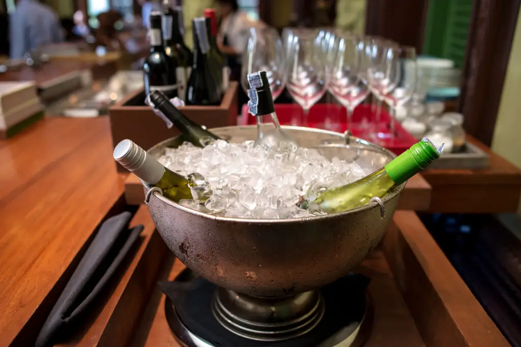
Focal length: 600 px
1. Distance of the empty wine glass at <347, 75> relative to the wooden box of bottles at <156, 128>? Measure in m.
0.47
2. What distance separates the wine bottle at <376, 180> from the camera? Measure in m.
0.87
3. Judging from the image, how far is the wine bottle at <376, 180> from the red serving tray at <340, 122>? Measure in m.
0.69
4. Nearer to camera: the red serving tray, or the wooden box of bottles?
wooden box of bottles
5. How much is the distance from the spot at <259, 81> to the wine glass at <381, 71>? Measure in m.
0.56
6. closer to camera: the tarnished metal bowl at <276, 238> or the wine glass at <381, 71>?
tarnished metal bowl
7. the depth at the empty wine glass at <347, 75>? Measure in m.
1.38
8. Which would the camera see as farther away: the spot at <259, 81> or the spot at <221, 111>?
spot at <221, 111>
